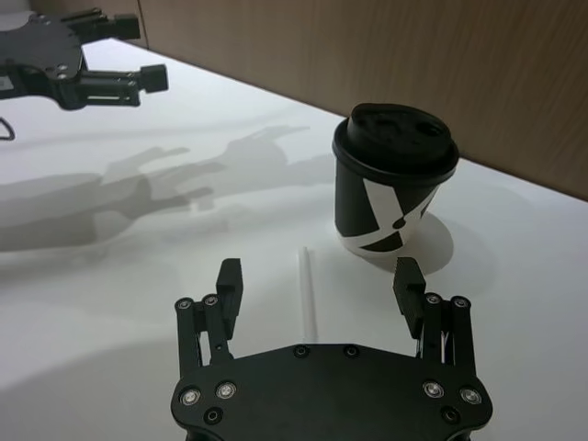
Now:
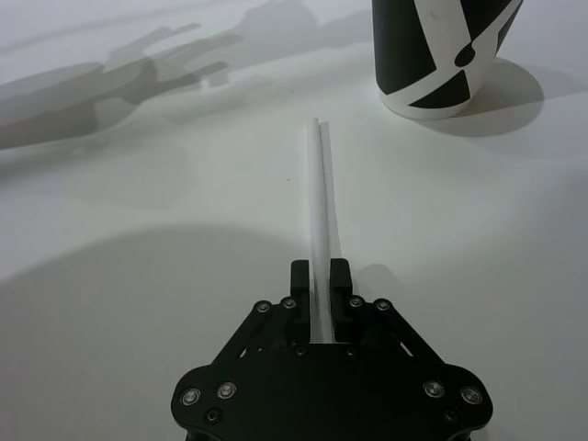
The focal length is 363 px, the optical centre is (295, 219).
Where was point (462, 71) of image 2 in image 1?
[397, 231]
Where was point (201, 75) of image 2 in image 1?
[191, 198]
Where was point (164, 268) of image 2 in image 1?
[159, 379]
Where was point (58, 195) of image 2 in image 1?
[57, 302]
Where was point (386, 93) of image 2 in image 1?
[343, 235]
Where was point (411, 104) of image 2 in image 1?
[361, 247]
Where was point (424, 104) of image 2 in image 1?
[370, 248]
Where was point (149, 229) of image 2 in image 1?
[144, 341]
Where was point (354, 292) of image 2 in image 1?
hidden
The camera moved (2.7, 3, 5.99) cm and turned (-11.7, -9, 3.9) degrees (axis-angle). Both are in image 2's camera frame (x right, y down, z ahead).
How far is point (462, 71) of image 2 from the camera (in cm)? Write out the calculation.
In image 1: (397, 231)
Lens distortion: small
Without the rotation = (397, 231) rotated by (11.7, 9, -3.9) degrees = (462, 145)
Shift in y = 145 - 71 = 74 px
Pixels from centre = 145 - 219 = -74 px
Depth = (focal length * move down - pixels from centre * move ahead) / shift = (363 * 3 - (-74) * 5.99) / 74 = (1089 - (-443.26)) / 74 = 1532.26 / 74 = 20.7 cm
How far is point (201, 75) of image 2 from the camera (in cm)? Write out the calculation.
In image 1: (191, 198)
Lens distortion: small
Without the rotation = (191, 198) rotated by (11.7, 9, -3.9) degrees = (245, 129)
Shift in y = 129 - 75 = 54 px
Pixels from centre = 129 - 219 = -90 px
Depth = (focal length * move down - pixels from centre * move ahead) / shift = (363 * 3 - (-90) * 5.99) / 54 = (1089 - (-539.1)) / 54 = 1628.1 / 54 = 30.1 cm
